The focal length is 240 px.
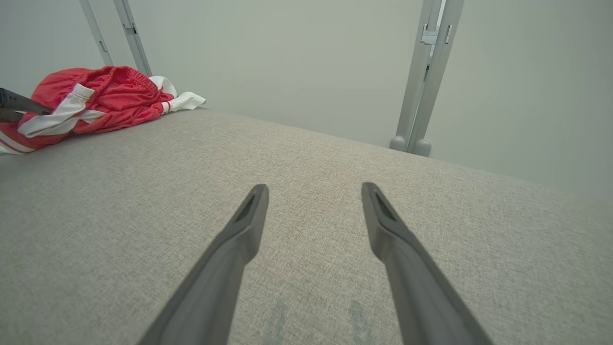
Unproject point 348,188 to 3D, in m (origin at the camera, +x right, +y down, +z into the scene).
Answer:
(0.043, 0.017, 0.235)

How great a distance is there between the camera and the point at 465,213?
20.7 centimetres

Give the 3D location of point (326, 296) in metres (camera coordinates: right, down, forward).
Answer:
(0.013, 0.078, 0.147)

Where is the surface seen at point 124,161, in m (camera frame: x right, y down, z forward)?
(-0.222, -0.013, 0.283)

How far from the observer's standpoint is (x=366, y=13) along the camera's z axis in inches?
18.97

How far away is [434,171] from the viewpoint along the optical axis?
0.267 metres

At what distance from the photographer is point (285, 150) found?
30.5 centimetres

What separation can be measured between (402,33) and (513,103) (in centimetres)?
25.9

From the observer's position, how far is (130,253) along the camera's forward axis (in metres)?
0.174

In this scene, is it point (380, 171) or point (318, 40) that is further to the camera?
point (318, 40)

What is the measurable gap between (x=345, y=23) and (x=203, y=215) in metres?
0.503

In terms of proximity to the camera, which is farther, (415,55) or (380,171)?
(415,55)

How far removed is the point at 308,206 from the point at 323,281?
73 mm

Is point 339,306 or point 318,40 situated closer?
point 339,306

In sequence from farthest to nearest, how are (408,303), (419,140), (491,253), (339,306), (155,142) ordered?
(419,140) > (155,142) > (491,253) > (339,306) > (408,303)

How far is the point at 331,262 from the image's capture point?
0.545 ft

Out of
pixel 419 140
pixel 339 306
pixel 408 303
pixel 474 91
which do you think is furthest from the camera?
pixel 419 140

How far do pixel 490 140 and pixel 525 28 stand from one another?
0.214 metres

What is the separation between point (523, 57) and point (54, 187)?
71.9cm

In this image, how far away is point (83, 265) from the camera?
6.61 inches

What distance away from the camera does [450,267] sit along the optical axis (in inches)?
6.41

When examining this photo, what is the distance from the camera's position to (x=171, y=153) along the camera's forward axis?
297 mm

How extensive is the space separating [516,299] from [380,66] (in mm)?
498
